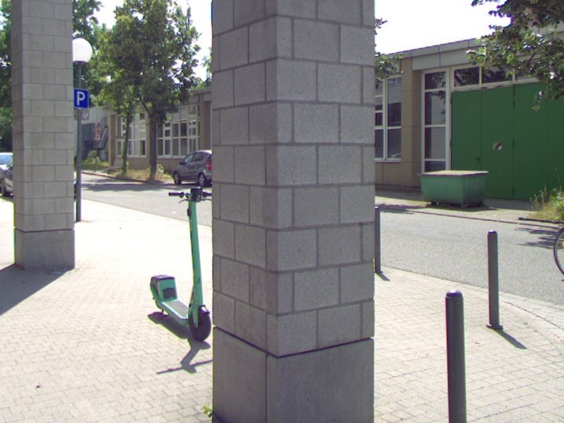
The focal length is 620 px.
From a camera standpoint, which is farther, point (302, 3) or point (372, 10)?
point (372, 10)

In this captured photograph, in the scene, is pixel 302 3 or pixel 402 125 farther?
pixel 402 125

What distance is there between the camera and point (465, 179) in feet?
56.7

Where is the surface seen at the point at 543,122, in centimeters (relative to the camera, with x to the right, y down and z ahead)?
(762, -254, 1894)

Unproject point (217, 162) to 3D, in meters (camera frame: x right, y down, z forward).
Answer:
(-0.36, -0.26, 3.42)

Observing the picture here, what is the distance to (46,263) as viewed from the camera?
758 cm

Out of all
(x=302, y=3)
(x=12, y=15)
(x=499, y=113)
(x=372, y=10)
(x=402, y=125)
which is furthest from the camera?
(x=402, y=125)

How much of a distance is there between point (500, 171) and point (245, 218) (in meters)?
18.4

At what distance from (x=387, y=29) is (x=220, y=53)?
900mm

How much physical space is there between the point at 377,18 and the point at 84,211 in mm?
13318

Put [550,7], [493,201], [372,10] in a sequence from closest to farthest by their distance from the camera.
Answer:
[372,10]
[550,7]
[493,201]

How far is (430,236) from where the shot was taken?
464 inches

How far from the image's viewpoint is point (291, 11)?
2.96m

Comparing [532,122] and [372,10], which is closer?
[372,10]

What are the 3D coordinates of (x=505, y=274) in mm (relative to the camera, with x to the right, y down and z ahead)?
(2908, 778, 8581)

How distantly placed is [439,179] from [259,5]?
15.5 meters

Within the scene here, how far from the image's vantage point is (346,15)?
317cm

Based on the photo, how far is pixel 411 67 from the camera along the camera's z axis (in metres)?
22.1

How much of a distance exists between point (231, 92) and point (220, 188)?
519 millimetres

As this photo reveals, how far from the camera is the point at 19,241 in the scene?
7646mm

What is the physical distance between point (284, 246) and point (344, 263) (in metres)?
1.71

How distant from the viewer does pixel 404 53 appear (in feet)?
72.6

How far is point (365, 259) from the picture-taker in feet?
31.7
